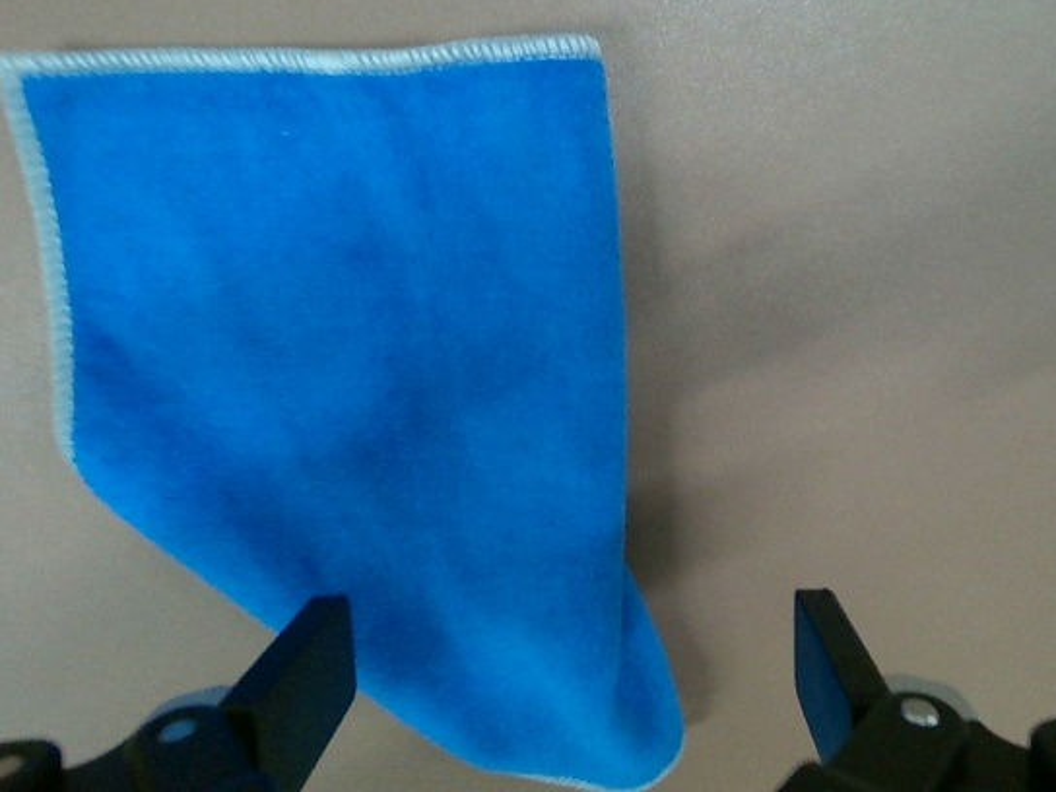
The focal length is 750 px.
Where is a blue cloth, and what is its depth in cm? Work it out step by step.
Location: (334, 266)
Edge pixels: (299, 51), (377, 699)
Apparent size = √((377 − 299)² + (699 − 51)²) = 653 px
Actual size ≈ 20.8 cm
Distance = focal length × actual size / apparent size = 750 × 20.8 / 653 = 23.9 cm
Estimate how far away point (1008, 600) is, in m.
0.258
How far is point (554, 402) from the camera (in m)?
0.225
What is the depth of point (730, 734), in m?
0.276
